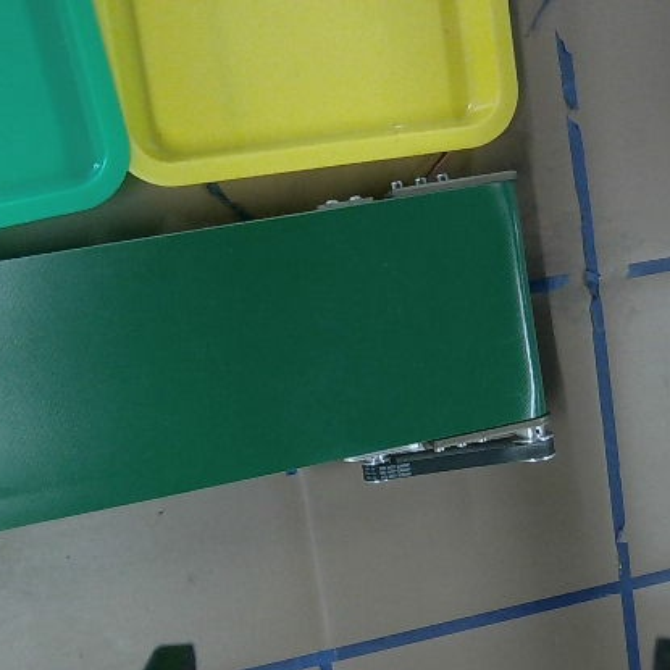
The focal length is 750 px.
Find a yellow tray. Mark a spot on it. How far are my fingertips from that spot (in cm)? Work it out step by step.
Where the fingertips would meet: at (421, 663), depth ≈ 16.0 cm
Yellow tray: at (234, 87), depth ≈ 48.5 cm
Ahead = object depth - fingertip depth = 48.5 - 16.0 = 32.5 cm
Right of the fingertips ≈ -9.9 cm
Down from the fingertips ≈ -25.2 cm
Total distance = √(ahead² + right² + down²) = √(32.5² + (-9.9)² + (-25.2)²) = 42.3 cm
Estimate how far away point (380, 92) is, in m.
0.50
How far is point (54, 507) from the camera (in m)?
0.43
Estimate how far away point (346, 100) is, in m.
0.50
